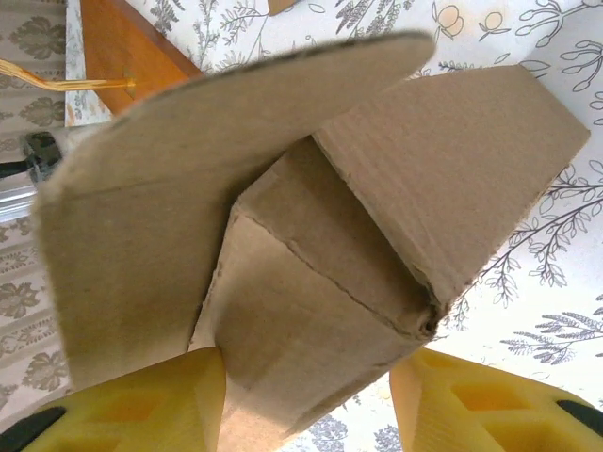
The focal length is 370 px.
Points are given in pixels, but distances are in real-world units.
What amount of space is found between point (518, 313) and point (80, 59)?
1.860 ft

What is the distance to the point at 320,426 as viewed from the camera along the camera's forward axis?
1.186 ft

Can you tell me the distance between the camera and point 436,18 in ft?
0.559

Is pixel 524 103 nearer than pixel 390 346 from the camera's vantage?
No

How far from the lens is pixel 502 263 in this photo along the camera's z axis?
187mm

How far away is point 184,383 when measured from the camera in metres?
0.073

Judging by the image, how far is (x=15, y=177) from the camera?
2.234 feet

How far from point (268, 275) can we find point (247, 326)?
0.061 ft

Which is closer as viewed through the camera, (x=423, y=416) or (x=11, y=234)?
(x=423, y=416)

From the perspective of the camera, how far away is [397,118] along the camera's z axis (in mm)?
84

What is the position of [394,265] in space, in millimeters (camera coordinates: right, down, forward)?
(16, 7, 65)

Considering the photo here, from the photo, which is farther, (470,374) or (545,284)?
(545,284)

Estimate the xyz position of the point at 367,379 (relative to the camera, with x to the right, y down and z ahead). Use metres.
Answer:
(0.012, 0.030, 0.071)

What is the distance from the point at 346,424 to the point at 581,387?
0.206m

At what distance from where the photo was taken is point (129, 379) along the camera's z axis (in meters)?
0.075

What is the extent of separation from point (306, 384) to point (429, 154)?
0.058 meters

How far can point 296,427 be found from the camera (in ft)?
0.319

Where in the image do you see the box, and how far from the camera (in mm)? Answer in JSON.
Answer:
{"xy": [311, 320], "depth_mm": 70}
